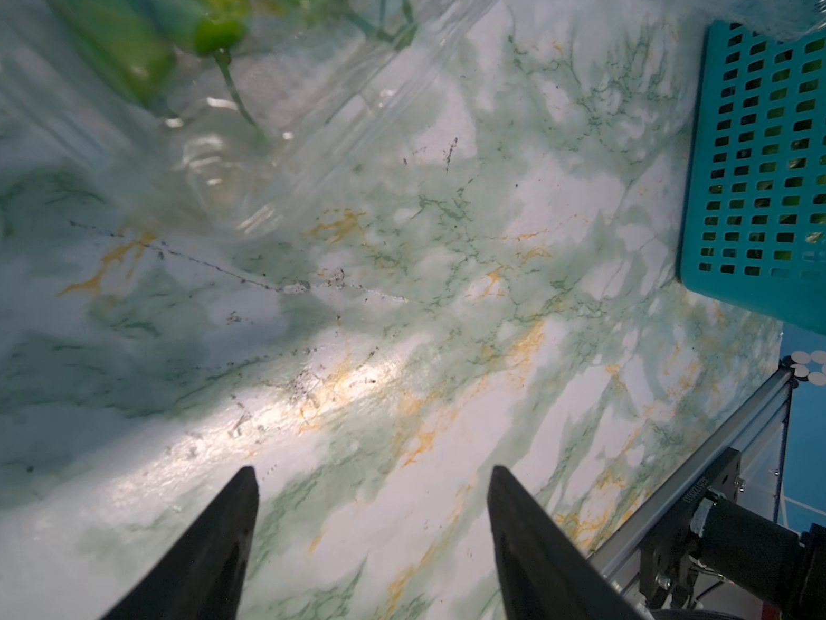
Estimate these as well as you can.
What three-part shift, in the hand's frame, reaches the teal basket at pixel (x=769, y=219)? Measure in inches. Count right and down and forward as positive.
(10.5, -0.7, 6.4)
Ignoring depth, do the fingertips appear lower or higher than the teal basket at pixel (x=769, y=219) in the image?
lower
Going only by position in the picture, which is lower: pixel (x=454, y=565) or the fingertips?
pixel (x=454, y=565)
